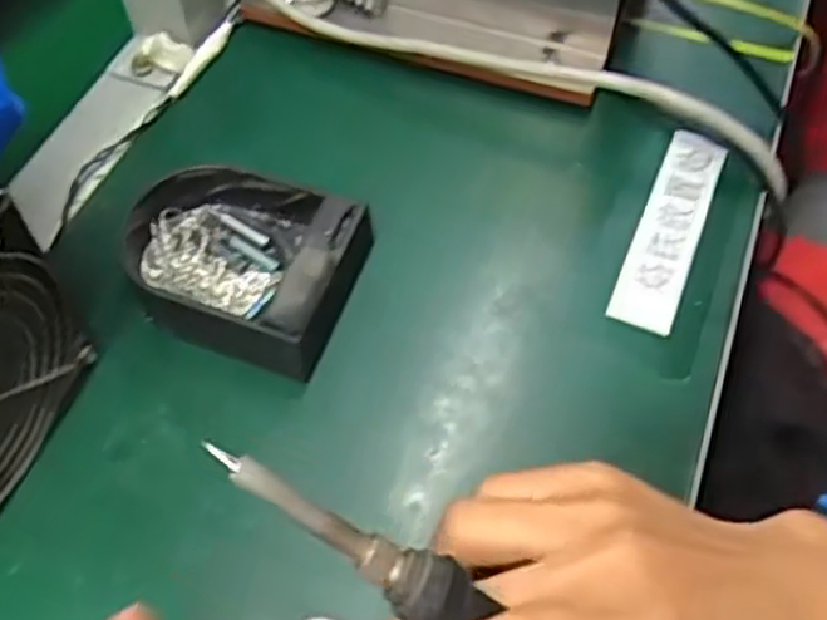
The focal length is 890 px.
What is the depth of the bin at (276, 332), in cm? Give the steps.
Endpoints: (130, 214), (350, 295)
Real span ≈ 10.4 cm
Apparent span = √((350 − 130)² + (295 − 214)²) = 234 px
Depth = focal length × real span ÷ apparent span = 890 × 10.4 ÷ 234 = 39.6 cm
